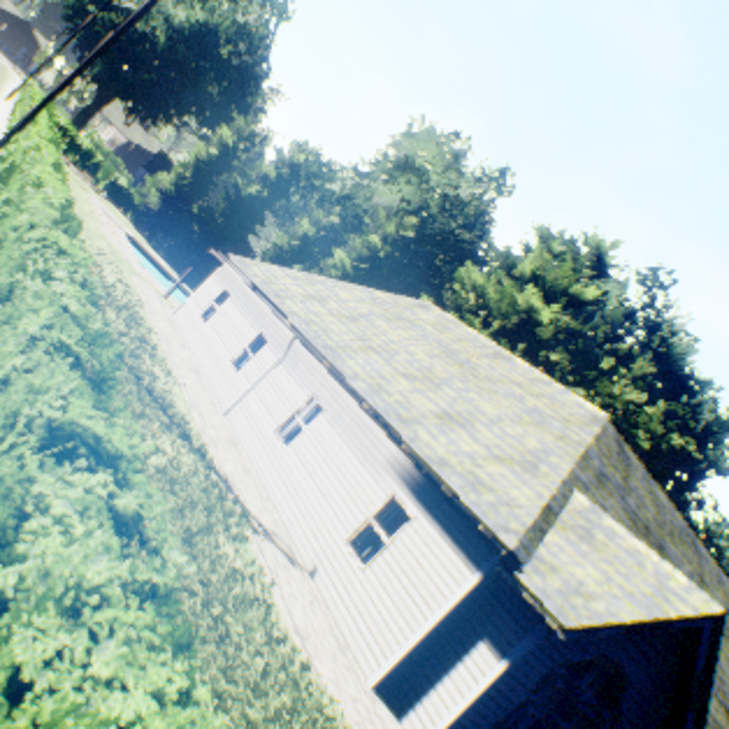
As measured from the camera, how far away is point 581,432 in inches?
778

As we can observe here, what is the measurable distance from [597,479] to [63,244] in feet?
44.6

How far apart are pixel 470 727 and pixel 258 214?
4569cm

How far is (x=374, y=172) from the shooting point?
7467 centimetres

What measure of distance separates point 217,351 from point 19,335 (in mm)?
18021

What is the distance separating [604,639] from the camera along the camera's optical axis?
14.2m

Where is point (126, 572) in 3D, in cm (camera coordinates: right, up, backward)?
(-150, -127, -466)

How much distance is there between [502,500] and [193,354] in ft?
48.9

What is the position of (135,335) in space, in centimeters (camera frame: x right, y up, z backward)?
(-635, 86, -1995)

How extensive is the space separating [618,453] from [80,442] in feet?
58.6

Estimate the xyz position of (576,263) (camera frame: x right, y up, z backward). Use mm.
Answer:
(15241, 7753, -56148)

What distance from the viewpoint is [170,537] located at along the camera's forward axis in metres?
5.35

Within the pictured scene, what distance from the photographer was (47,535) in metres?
4.20

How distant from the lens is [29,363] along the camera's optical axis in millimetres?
6173

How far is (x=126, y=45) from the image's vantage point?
5877cm

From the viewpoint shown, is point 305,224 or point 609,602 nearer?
point 609,602

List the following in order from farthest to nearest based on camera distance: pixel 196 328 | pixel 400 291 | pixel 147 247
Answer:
pixel 400 291 → pixel 147 247 → pixel 196 328

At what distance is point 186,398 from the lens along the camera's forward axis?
1988 cm

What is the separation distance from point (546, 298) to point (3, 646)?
54802 mm

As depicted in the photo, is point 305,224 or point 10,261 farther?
point 305,224

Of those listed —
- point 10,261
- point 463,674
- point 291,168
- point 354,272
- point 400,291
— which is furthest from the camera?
point 400,291

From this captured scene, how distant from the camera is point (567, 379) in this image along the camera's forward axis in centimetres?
5191

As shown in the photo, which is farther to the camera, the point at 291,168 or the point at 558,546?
the point at 291,168
